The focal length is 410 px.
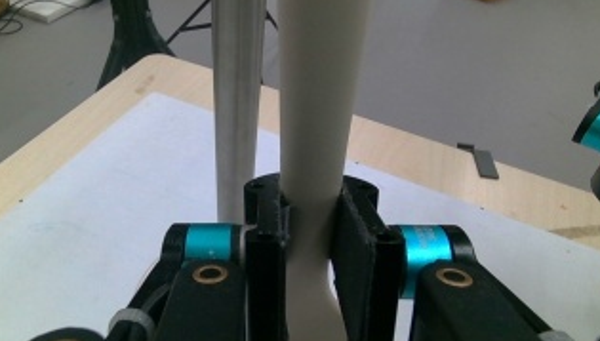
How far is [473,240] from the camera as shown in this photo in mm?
384

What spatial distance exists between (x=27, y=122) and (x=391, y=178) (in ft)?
4.478

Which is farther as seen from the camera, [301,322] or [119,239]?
[119,239]

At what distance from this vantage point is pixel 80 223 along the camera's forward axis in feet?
1.106

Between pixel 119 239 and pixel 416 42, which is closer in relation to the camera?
pixel 119 239

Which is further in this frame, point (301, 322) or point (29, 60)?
point (29, 60)

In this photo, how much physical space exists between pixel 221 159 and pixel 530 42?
2.439 metres

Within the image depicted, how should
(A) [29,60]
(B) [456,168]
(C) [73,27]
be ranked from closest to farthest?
(B) [456,168], (A) [29,60], (C) [73,27]

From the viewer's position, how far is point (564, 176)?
1499 mm

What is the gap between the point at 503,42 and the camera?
2.175m

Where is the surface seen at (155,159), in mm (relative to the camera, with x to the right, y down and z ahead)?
(-145, -11, 404)

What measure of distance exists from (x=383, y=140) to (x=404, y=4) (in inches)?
83.55

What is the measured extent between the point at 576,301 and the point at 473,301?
0.367m

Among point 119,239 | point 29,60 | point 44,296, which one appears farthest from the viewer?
point 29,60

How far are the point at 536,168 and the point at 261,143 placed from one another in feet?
4.511

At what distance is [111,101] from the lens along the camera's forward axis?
0.481 meters

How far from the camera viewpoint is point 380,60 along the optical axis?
75.22 inches

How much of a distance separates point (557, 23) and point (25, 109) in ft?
8.685

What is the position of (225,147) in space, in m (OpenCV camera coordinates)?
(-0.032, -0.010, 0.174)

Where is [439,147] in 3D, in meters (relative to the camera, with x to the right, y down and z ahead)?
(0.162, -0.026, 0.501)

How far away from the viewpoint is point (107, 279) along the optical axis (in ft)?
1.001

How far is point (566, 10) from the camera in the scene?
258.0cm

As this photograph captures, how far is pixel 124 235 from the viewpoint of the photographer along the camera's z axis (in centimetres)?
33.5
